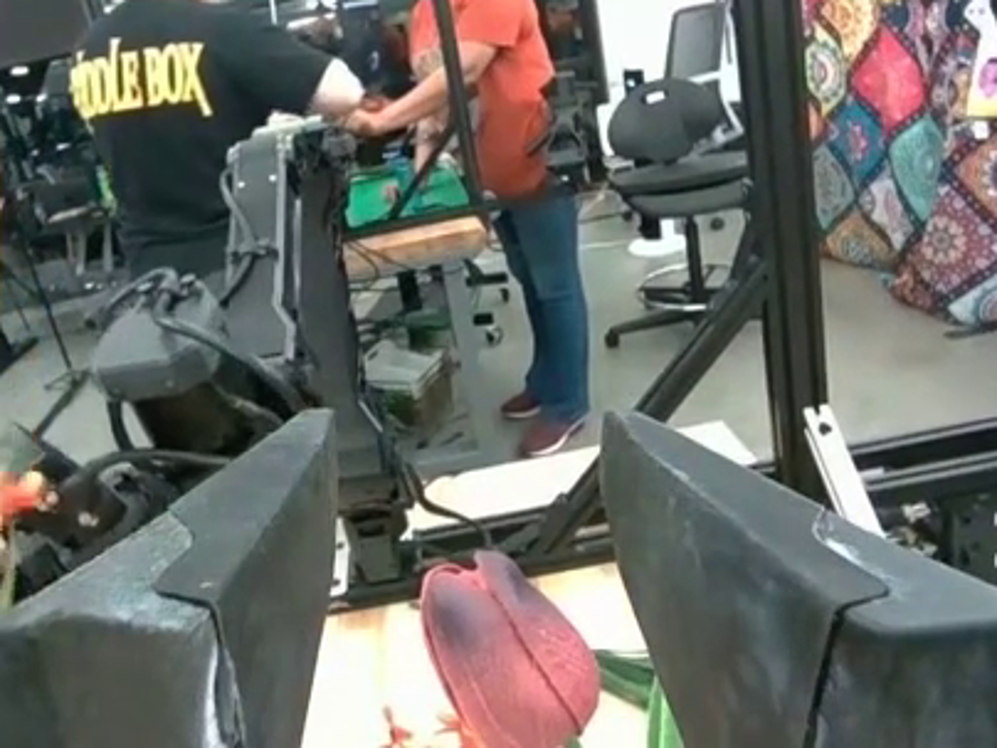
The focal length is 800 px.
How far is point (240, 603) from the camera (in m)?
0.06
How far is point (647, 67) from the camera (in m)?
3.81
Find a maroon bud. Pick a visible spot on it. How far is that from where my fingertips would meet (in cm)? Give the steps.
Where the fingertips would meet: at (469, 451), depth: about 11.0 cm
Maroon bud: at (512, 652), depth: about 17.5 cm
Ahead = object depth - fingertip depth = 17.5 - 11.0 = 6.5 cm
Right of the fingertips: about 1.5 cm
Down from the fingertips: about 5.6 cm
Distance = sqrt(ahead^2 + right^2 + down^2) = sqrt(6.5^2 + 1.5^2 + 5.6^2) = 8.7 cm
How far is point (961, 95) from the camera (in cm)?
240.4
